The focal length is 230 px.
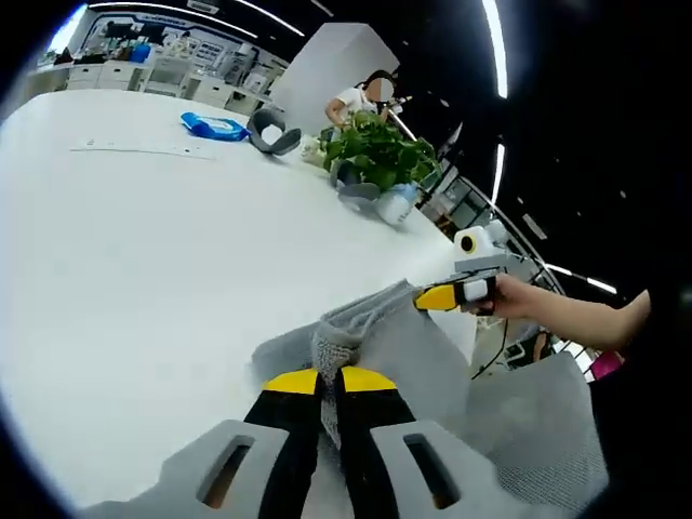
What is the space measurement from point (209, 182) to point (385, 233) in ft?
1.50

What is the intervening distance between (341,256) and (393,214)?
386mm

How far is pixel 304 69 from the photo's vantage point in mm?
2496

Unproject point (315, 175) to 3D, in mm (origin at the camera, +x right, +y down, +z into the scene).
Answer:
(-64, -256, 636)

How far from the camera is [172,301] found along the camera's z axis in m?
0.14

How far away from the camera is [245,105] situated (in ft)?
9.65

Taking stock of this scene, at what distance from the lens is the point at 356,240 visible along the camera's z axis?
0.45 metres

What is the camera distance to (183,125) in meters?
0.38

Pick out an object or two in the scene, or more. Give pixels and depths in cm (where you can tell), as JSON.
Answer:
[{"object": "towel", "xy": [373, 330]}, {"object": "blue packet", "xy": [213, 128], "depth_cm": 41.1}, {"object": "grey mesh chair", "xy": [535, 416]}, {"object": "leafy potted plant", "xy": [378, 157], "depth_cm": 60.5}, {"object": "white table", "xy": [140, 249], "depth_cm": 14.6}]

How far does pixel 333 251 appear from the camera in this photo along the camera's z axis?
1.171ft

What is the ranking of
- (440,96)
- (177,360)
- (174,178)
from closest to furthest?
1. (177,360)
2. (174,178)
3. (440,96)

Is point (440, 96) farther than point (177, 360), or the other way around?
point (440, 96)

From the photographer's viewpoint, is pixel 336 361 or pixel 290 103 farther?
pixel 290 103

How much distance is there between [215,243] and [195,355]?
125 mm

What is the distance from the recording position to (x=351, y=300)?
0.939 ft

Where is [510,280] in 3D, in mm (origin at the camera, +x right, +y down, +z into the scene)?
(250, 25, 259)

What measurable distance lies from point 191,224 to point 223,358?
0.501ft

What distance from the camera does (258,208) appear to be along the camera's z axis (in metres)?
0.32
